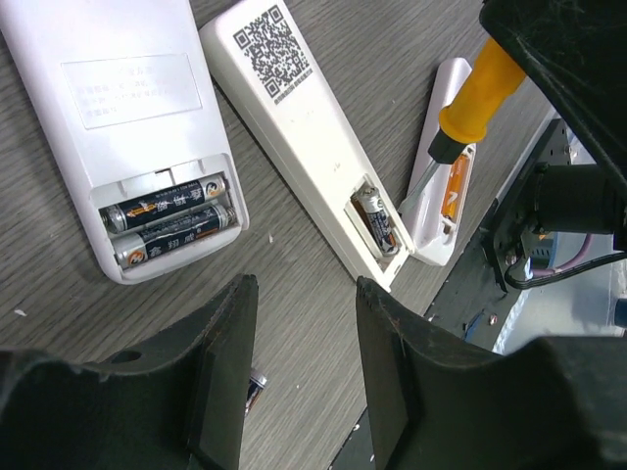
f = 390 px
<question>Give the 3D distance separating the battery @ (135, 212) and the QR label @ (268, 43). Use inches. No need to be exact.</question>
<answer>3 in</answer>
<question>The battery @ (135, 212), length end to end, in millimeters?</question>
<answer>43 mm</answer>
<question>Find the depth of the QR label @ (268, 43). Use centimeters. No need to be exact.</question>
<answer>14 cm</answer>
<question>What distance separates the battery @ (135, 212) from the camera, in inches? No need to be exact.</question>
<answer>5 in</answer>
